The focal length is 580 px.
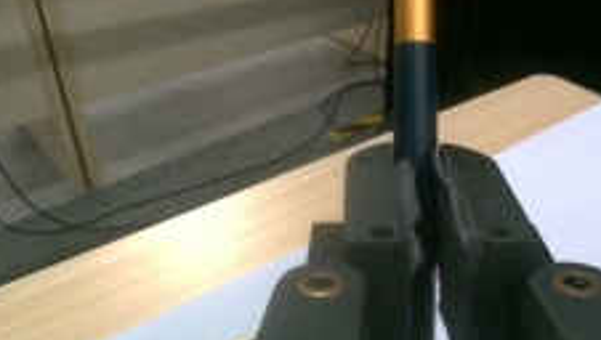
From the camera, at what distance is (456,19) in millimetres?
1459

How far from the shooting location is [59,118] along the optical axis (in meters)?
1.41

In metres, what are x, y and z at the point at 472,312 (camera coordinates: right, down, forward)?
(0.023, 0.019, 0.076)

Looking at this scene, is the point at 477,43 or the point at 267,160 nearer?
the point at 477,43

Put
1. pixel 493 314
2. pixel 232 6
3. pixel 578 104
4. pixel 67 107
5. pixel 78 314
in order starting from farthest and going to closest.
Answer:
pixel 232 6 → pixel 67 107 → pixel 578 104 → pixel 78 314 → pixel 493 314

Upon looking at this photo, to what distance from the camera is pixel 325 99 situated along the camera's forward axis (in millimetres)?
2030

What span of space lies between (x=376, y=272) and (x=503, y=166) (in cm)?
41.4

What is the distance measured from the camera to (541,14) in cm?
124.0

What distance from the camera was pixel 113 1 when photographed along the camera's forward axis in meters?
1.37

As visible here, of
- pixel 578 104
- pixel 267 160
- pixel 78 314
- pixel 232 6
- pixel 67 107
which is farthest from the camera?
pixel 267 160

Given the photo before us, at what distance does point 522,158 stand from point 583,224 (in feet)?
0.29

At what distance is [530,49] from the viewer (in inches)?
51.35

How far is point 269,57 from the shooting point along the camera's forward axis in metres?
2.00

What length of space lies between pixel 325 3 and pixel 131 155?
726 mm

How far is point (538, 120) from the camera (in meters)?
0.55

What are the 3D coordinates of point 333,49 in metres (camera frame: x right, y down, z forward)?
(0.127, -0.450, 2.138)

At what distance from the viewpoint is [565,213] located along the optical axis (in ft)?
1.33

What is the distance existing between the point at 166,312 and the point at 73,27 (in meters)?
1.14

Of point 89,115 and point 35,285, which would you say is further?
point 89,115

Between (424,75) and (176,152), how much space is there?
1.71 meters

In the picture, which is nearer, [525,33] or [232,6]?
[525,33]

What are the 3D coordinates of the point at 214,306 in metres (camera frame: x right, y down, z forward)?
(-0.049, 0.079, 0.344)

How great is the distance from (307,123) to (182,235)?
1.49 metres
